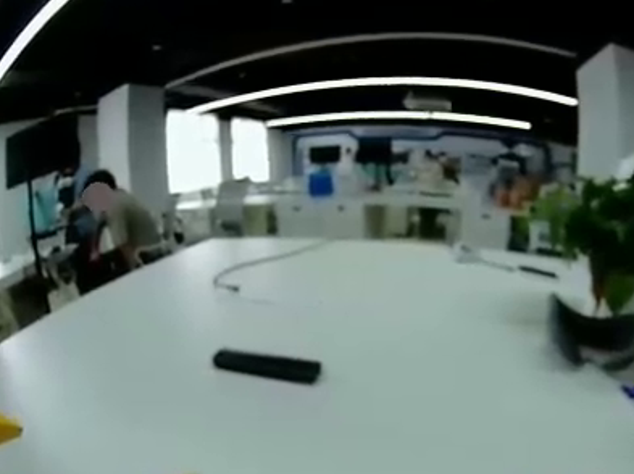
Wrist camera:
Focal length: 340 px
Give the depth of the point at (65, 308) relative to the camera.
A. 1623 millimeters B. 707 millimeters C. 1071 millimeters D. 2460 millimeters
B.
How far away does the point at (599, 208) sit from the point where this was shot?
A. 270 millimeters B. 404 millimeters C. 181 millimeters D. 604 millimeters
B.
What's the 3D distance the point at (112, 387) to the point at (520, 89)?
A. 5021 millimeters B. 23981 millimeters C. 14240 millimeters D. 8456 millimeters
A.
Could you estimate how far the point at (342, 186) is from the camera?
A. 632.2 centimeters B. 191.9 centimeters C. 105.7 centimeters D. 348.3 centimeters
D.
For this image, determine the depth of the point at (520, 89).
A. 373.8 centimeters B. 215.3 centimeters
A.
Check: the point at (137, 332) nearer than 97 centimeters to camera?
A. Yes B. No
A.
